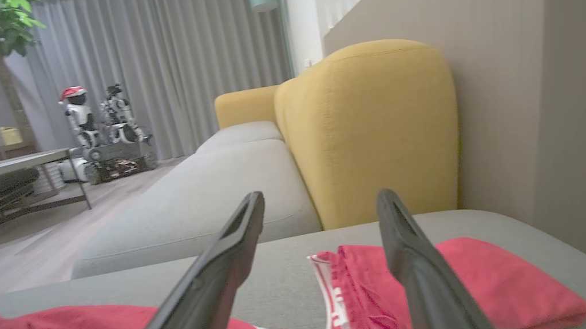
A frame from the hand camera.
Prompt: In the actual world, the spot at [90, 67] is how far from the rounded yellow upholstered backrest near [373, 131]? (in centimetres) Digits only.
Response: 404.9

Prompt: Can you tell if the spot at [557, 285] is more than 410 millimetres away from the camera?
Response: No.

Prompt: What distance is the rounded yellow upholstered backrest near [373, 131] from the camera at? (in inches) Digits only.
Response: 21.4

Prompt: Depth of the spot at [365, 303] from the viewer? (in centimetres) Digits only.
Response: 23.7

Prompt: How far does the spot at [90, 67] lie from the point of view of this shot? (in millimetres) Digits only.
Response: 3509

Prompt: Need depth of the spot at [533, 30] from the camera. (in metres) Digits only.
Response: 0.393

